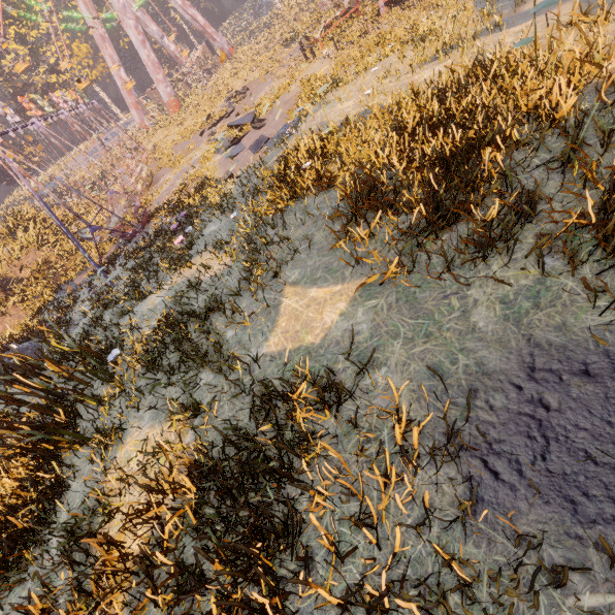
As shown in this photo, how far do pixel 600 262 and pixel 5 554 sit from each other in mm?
7868

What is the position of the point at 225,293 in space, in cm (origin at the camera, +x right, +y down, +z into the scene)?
(-154, -27, 614)

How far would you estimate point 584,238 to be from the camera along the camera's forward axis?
3.30 meters

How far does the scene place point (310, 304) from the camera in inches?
186

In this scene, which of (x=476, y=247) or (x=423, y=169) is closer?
(x=476, y=247)

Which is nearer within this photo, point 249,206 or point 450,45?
point 249,206

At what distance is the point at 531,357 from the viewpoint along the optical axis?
2.90 metres

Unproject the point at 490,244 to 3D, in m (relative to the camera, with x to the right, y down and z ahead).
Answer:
(2.09, -0.73, 3.82)

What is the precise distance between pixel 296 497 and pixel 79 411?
17.5 feet

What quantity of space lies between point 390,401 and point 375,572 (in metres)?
1.35

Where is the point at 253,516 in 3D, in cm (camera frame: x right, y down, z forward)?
(-49, 189, 300)

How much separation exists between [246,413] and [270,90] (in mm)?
21463

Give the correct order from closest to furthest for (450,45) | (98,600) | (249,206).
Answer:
1. (98,600)
2. (249,206)
3. (450,45)

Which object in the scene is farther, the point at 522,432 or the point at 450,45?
the point at 450,45

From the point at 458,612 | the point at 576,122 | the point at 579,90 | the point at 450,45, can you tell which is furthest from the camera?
the point at 450,45

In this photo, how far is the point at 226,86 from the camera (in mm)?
31772

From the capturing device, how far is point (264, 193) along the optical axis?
815 cm

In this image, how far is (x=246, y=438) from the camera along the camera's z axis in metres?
3.73

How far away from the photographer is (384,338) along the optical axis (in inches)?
148

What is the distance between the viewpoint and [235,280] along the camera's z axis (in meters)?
6.25

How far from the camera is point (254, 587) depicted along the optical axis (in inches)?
113

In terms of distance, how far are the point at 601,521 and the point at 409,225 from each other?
137 inches

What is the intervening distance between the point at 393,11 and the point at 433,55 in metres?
9.65
